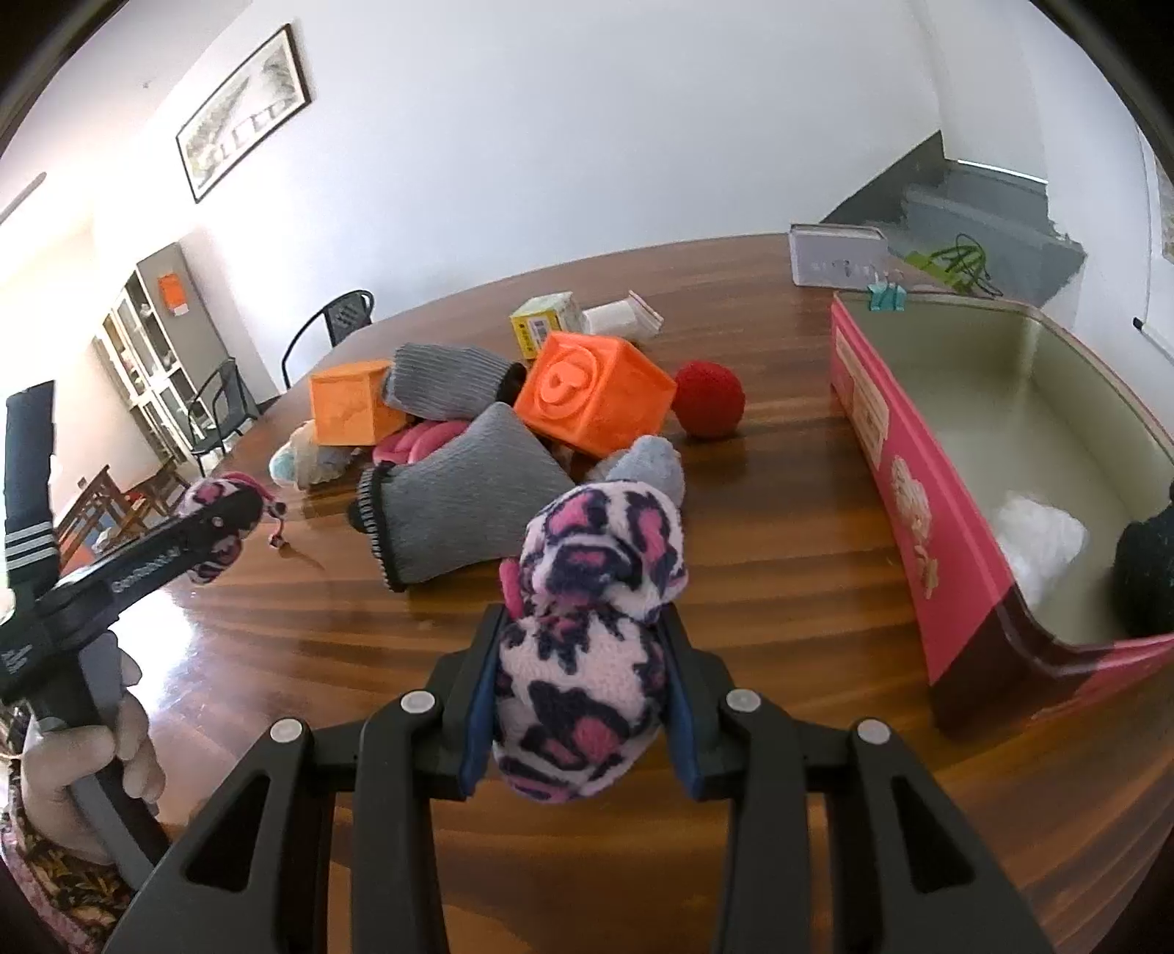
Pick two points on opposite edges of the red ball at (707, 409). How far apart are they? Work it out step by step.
Physical size: about 4.2 cm
Edge pixels: (704, 441), (713, 362)
Apparent size = sqrt((713 - 704)^2 + (441 - 362)^2) = 80 px
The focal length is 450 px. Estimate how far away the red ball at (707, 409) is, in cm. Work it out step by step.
Distance from the camera = focal length * physical size / apparent size = 450 * 4.2 / 80 = 23.6 cm
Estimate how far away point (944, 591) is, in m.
0.105
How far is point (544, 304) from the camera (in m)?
0.363
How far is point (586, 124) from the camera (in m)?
1.331
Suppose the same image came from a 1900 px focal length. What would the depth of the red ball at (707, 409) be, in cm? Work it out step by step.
Distance from the camera = focal length * physical size / apparent size = 1900 * 4.2 / 80 = 99.8 cm
